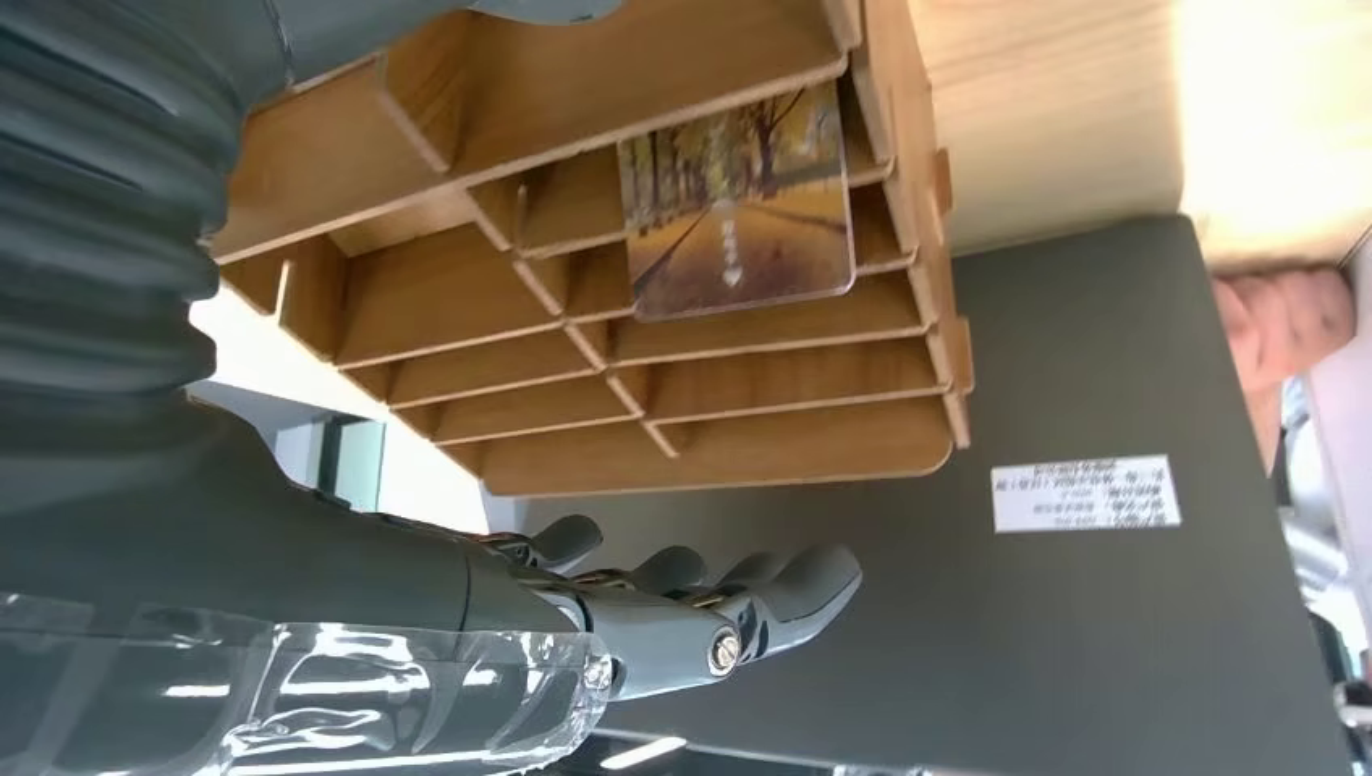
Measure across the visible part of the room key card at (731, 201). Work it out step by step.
Real size ≈ 6.1 cm
Endpoints: (622, 216), (846, 186)
Apparent size = √((846 - 622)² + (216 - 186)²) = 226 px
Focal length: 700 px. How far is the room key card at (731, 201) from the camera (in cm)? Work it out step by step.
Depth = focal length · real size / apparent size = 700 · 6.1 / 226 = 18.9 cm
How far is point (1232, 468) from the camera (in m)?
0.279
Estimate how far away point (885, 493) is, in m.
0.333
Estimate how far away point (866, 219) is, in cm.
18.6
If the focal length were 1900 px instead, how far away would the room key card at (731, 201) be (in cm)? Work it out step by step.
Depth = focal length · real size / apparent size = 1900 · 6.1 / 226 = 51.3 cm
